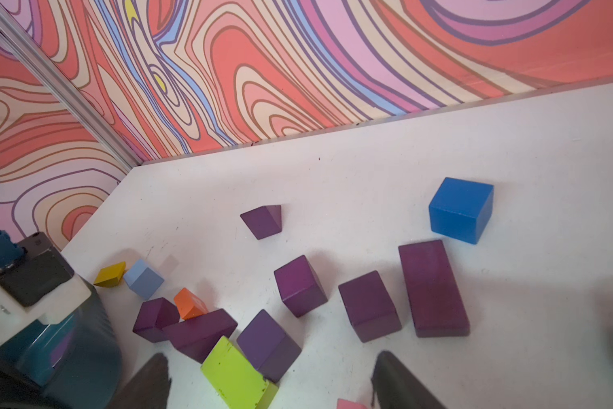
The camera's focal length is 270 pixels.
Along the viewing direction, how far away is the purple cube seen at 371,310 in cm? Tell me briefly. Approximately 17.5cm.
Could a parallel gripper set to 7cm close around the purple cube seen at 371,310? Yes
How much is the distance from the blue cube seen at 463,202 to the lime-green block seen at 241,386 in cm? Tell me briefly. That's roughly 20.0cm.
